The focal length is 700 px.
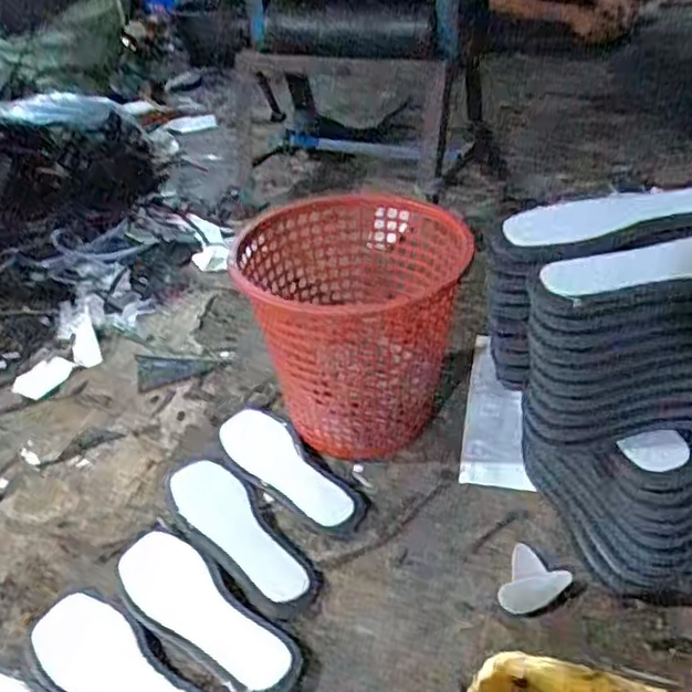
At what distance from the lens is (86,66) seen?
2.245 meters

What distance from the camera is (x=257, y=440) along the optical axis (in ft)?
2.765

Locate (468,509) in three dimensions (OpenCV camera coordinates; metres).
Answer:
(0.133, 0.177, 0.763)

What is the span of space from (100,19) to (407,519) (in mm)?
2178

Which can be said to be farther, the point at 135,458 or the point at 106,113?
the point at 106,113

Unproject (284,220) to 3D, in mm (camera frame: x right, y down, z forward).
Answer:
(-75, -153, 855)

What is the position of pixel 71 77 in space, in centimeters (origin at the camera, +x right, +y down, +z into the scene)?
(-86.7, -84.6, 221.3)

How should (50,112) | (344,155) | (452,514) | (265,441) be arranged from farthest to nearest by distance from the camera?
1. (50,112)
2. (344,155)
3. (265,441)
4. (452,514)

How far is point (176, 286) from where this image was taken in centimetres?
124.0

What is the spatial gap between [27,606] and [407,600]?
380 millimetres

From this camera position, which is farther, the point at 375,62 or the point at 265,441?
the point at 375,62

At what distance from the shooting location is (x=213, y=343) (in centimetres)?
107.3

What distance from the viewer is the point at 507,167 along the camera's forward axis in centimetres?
175.4

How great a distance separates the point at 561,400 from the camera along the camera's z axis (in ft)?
1.977

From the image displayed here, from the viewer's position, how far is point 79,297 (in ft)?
3.959

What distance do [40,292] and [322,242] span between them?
61.7cm

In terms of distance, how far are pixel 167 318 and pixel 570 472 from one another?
27.71 inches

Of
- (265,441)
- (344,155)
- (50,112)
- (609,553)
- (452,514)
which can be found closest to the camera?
(609,553)

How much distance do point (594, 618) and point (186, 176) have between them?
1.389 m

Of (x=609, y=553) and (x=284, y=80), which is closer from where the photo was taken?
(x=609, y=553)

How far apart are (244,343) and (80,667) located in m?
0.536

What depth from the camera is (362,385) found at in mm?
752

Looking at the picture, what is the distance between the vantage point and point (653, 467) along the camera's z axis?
0.588m
